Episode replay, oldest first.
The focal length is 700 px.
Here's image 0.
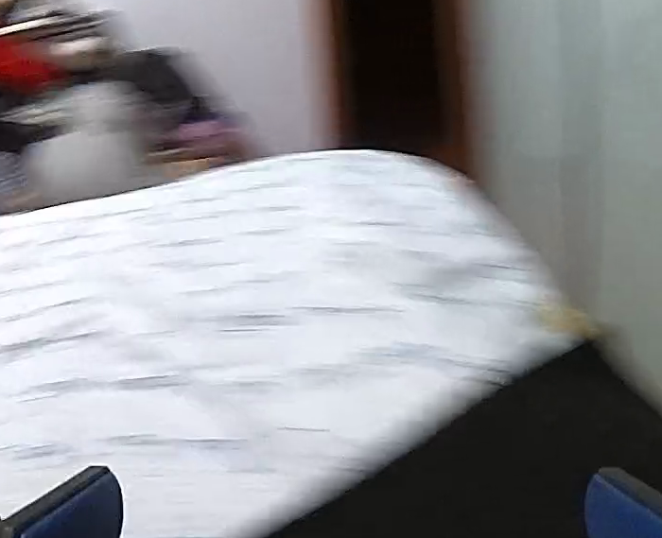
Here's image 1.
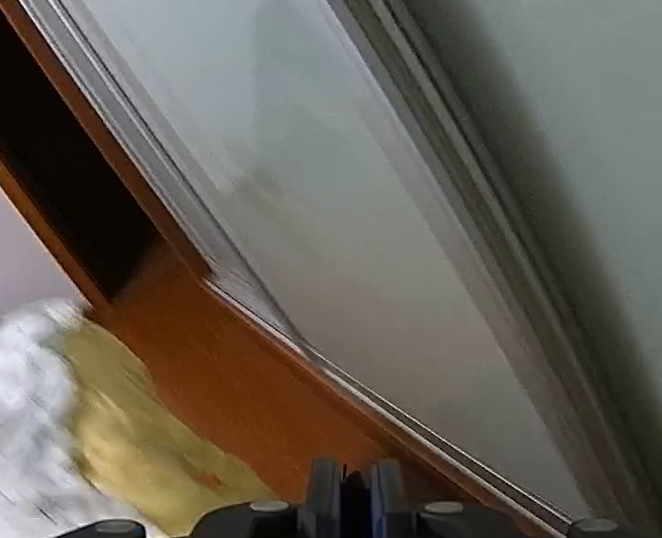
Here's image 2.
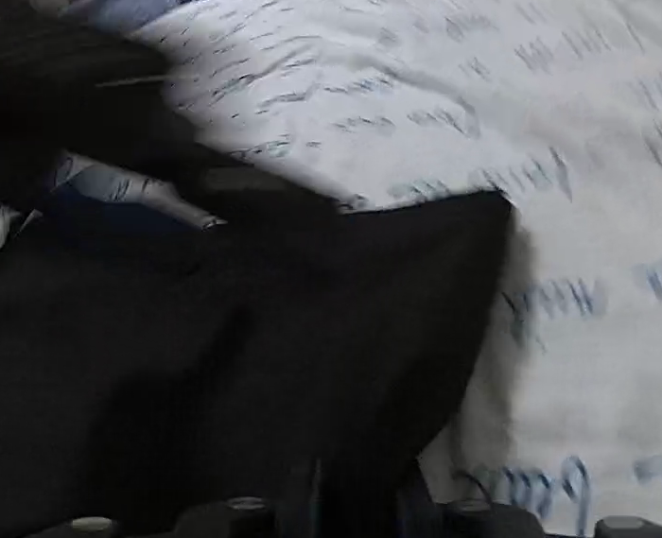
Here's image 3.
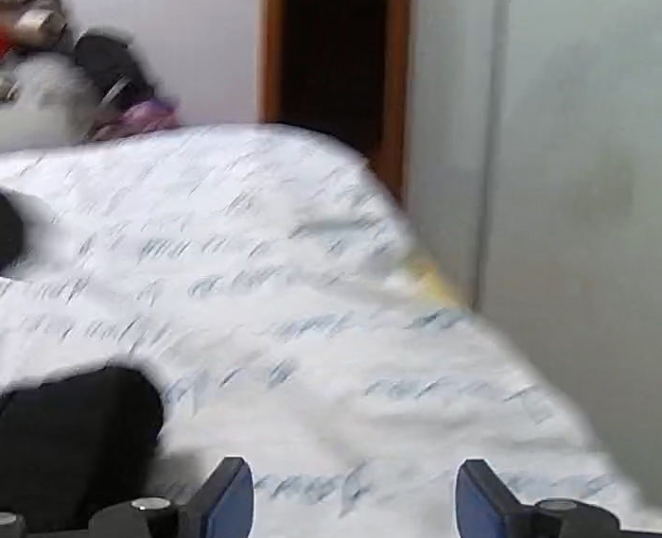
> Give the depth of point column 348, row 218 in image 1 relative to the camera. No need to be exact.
52 cm
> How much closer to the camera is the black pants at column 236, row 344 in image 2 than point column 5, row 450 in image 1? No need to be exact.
19 cm
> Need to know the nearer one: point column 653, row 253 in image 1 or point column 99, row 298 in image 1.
point column 653, row 253 in image 1
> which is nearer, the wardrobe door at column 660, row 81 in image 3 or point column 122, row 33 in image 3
the wardrobe door at column 660, row 81 in image 3
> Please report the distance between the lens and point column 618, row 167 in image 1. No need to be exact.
25 cm
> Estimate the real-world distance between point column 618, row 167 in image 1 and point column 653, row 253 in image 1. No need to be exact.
4 cm
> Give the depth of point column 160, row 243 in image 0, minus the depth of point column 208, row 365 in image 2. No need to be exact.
35 cm
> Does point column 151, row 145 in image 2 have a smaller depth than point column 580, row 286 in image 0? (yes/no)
yes
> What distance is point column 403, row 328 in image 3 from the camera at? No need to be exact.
34 cm
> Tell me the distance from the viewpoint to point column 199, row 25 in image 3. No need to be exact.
271 cm
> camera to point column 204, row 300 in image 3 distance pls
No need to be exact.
38 cm
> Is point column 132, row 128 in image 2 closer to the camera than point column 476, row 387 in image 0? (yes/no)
yes
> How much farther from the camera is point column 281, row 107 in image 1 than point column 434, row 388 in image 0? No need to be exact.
19 cm
